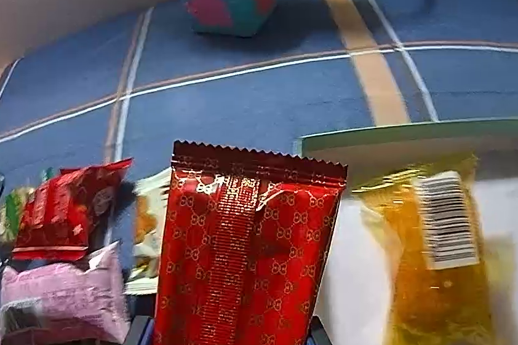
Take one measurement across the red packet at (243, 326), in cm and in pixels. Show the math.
Real span ≈ 4.4 cm
Opposite edges: (156, 313), (305, 336)
Span in the image = √((305 − 156)² + (336 − 313)²) = 151 px
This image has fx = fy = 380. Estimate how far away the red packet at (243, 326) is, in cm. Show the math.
Depth = focal length × real span ÷ span in the image = 380 × 4.4 ÷ 151 = 11.1 cm
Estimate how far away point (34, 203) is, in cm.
23.4
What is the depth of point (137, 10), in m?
0.390
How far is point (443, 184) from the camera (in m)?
0.157
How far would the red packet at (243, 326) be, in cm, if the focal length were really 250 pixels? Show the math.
Depth = focal length × real span ÷ span in the image = 250 × 4.4 ÷ 151 = 7.3 cm
